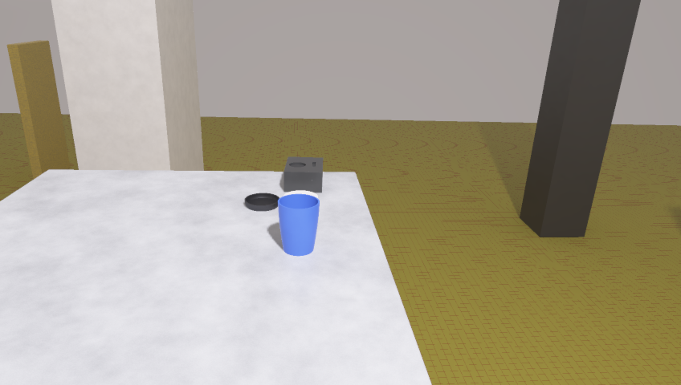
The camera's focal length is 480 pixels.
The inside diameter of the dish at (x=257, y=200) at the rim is 4.9cm.
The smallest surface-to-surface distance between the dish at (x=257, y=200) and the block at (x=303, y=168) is 3.8cm.
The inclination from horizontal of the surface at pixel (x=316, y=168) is 5°.
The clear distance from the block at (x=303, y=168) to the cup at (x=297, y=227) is 17.4cm.
